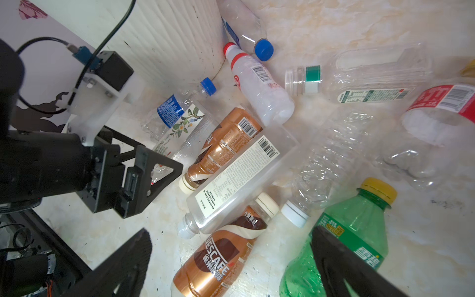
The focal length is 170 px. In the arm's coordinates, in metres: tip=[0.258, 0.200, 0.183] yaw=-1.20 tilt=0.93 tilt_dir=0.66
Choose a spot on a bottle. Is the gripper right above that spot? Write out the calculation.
Bottle: at (271, 102)
Going straight down, the gripper lands at: (267, 224)
Offset right in the picture ≈ 0.025 m
Offset up in the picture ≈ 0.150 m
Picture right, in the arm's axes = (cos(yaw), sin(yaw)) = (cos(-1.20), sin(-1.20)) = (0.362, -0.932)
Picture up, in the arm's axes = (-sin(yaw), cos(yaw)) = (0.932, 0.362)
Move = offset right × picture right + offset up × picture up = 0.025 × (0.362, -0.932) + 0.150 × (0.932, 0.362) = (0.149, 0.031) m
Goal = tip + move = (0.258, 0.200) + (0.149, 0.031) = (0.407, 0.231) m
Distance to move = √(0.149² + 0.031²) = 0.152 m
Lined up (within 0.02 m)? 0.152 ≥ 0.02, so no
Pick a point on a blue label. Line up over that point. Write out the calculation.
Blue label: at (170, 110)
Going straight down, the gripper lands at: (267, 224)
Offset right in the picture ≈ -0.153 m
Offset up in the picture ≈ 0.177 m
Picture right, in the arm's axes = (cos(yaw), sin(yaw)) = (cos(-1.20), sin(-1.20)) = (0.362, -0.932)
Picture up, in the arm's axes = (-sin(yaw), cos(yaw)) = (0.932, 0.362)
Move = offset right × picture right + offset up × picture up = -0.153 × (0.362, -0.932) + 0.177 × (0.932, 0.362) = (0.110, 0.207) m
Goal = tip + move = (0.258, 0.200) + (0.110, 0.207) = (0.368, 0.407) m
Distance to move = √(0.110² + 0.207²) = 0.234 m
Lined up already (within 0.02 m)? 0.234 ≥ 0.02, so no
